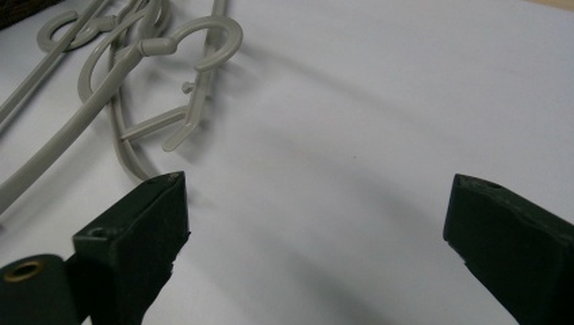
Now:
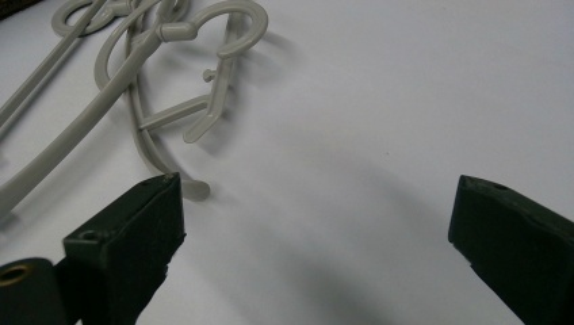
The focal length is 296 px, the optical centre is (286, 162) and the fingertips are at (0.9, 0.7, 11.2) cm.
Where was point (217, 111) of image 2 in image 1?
[194, 121]
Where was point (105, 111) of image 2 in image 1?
[88, 123]
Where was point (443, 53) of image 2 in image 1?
[411, 62]
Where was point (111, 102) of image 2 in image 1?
[94, 114]
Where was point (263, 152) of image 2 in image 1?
[239, 158]
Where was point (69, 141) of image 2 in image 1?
[52, 152]
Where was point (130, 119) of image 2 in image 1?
[112, 130]
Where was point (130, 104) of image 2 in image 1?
[112, 116]
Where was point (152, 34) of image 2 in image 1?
[133, 49]
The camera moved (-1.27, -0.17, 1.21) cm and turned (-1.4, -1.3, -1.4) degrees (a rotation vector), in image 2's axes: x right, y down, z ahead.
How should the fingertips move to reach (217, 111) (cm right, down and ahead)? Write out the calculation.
Match in image 1: (194, 121)
Lens distortion: small
With the camera's turn undone = (194, 121) rotated by (1.4, 1.3, 1.4) degrees = (202, 112)
Parallax in x = 202 − 217 = -15 px
Pixels from centre = 202 − 286 = -84 px
Depth = (focal length × move right − pixels from centre × move ahead) ÷ parallax = (296 × (-1.27) − (-84) × 1.21) ÷ (-15) = (-375.92 − (-101.64)) ÷ (-15) = -274.28 ÷ (-15) = 18.3 cm
Right of the camera = (x − centre x) × depth ÷ focal length = (217 − 286) × 18.3 ÷ 296 = -4.3 cm
Down from the camera = (y − centre y) × depth ÷ focal length = (111 − 162) × 18.3 ÷ 296 = -3.2 cm
From the fingertips = (right, down, depth) − fingertips = (-4.3, -3.2, 18.3) − (0.9, 0.7, 11.2) = (-5.2, -3.9, 7.1) cm
If I closed now, would that point be between the fingertips? no
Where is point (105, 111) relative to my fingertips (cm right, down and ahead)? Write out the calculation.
Match in image 1: (88, 123)
Lens distortion: small
With the camera's turn undone = (88, 123) rotated by (1.4, 1.3, 1.4) degrees = (98, 112)
Parallax in x = 98 − 105 = -7 px, too small to triangulate
Depth ≈ 19.4 cm
Right of the camera = (x − centre x) × depth ÷ focal length = (105 − 286) × 19.4 ÷ 296 = -11.9 cm
Down from the camera = (y − centre y) × depth ÷ focal length = (111 − 162) × 19.4 ÷ 296 = -3.3 cm
From the fingertips = (right, down, depth) − fingertips = (-11.9, -3.3, 19.4) − (0.9, 0.7, 11.2) = (-12.8, -4.0, 8.2) cm
If I closed now, would that point be between the fingertips? no
